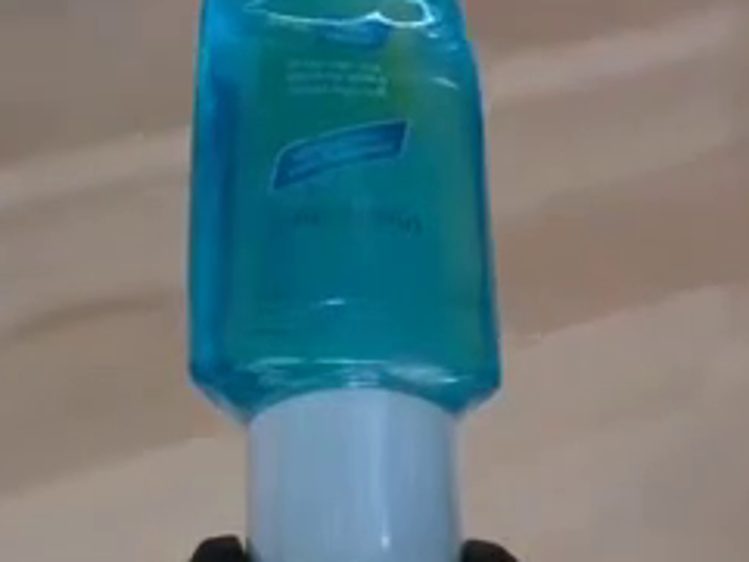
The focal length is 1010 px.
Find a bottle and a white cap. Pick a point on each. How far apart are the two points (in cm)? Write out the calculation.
Bottle: at (343, 296), depth ≈ 11.0 cm
White cap: at (355, 544), depth ≈ 10.1 cm
Offset in the image plane ≈ 2.6 cm
Depth offset = 11.0 - 10.1 = 0.9 cm
Straight-line distance = √(offset in the image plane² + depth offset²) = √(2.6² + 0.9²) = 2.8 cm
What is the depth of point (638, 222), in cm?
33.5
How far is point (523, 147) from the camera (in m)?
0.31
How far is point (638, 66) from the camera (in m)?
0.31
